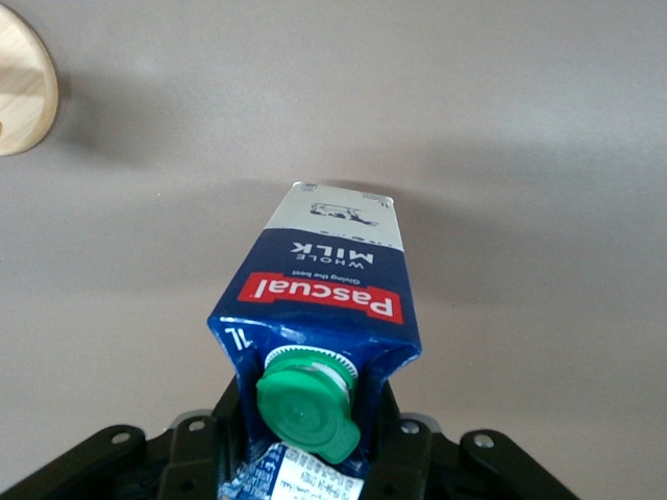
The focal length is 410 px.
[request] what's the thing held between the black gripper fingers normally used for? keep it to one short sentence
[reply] it's normally used for storing and pouring milk.
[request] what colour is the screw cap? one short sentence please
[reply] the screw cap is green.
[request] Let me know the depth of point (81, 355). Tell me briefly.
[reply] Maybe 43.0 cm.
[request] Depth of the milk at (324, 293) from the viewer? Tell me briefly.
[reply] 13.9 cm, roughly.
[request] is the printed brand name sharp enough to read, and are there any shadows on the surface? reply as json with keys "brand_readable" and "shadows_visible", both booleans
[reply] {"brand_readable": true, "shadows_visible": true}
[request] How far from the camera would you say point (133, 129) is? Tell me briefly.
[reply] I'd say 36.3 cm.
